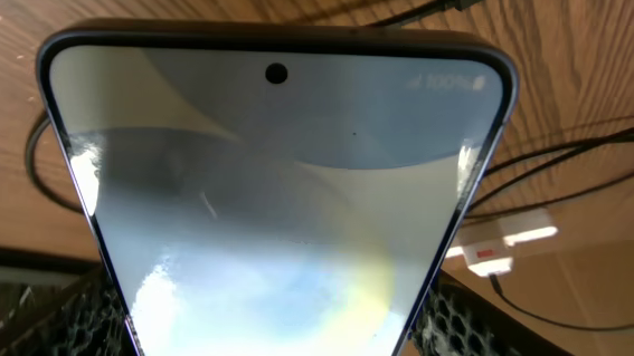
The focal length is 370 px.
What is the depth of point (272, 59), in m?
0.057
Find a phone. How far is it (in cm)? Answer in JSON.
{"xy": [277, 147], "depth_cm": 6.5}
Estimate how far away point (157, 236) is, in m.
0.077
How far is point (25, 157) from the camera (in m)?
0.217
